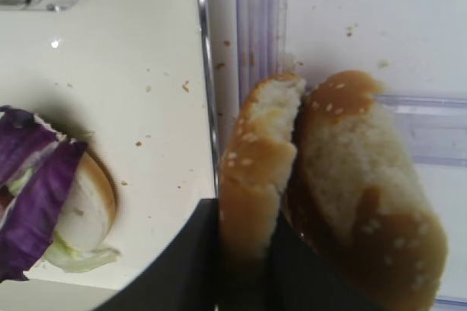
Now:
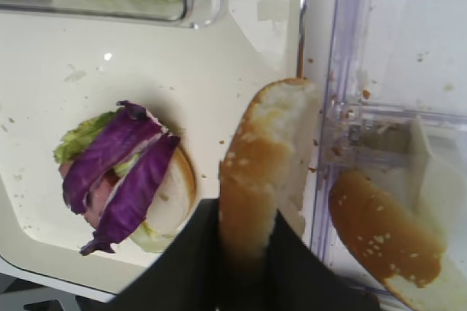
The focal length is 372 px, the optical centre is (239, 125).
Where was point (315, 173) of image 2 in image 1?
hidden
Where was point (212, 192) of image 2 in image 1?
[137, 201]
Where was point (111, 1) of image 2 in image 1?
out of view
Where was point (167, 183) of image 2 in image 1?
[77, 196]
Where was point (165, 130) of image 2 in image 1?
[61, 137]
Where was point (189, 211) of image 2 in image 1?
[111, 225]
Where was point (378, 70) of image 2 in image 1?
[304, 49]
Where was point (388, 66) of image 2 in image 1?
[314, 44]
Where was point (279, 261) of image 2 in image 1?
on the gripper
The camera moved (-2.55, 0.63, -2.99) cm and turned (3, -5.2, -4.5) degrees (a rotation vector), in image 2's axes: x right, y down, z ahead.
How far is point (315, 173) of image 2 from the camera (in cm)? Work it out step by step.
In image 1: hidden, so can't triangulate
Estimated depth ≈ 22.6 cm
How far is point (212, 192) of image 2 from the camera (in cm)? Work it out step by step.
In image 1: (137, 201)
Lens distortion: small
With the camera's turn undone = (137, 201) rotated by (-3, 5.2, 4.5) degrees = (165, 213)
Shift in x = 165 − 212 = -47 px
Pixels from centre = 165 − 239 = -74 px
Depth = (focal length × move right − pixels from centre × move ahead) / shift = (372 × (-2.55) − (-74) × (-2.99)) / (-47) = (-948.6 − 221.26) / (-47) = -1169.86 / (-47) = 24.9 cm
